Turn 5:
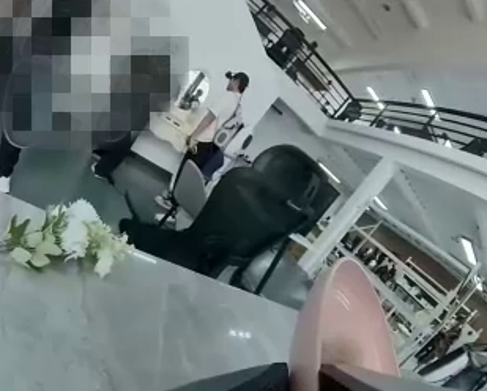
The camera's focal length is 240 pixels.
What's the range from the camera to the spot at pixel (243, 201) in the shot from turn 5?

It's about 0.77 meters away.

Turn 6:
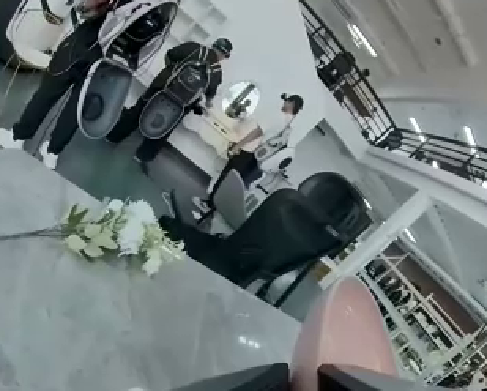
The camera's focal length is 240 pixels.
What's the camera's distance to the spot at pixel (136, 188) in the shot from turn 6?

Roughly 2.22 meters.

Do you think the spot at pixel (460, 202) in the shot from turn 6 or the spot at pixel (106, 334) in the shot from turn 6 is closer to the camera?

It's the spot at pixel (106, 334) in the shot from turn 6.

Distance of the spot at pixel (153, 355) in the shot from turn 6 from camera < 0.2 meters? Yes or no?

No.

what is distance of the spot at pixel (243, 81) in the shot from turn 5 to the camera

I'd say 3.36 meters.

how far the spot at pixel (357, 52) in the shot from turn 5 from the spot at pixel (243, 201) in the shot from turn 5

Close to 6.23 meters.

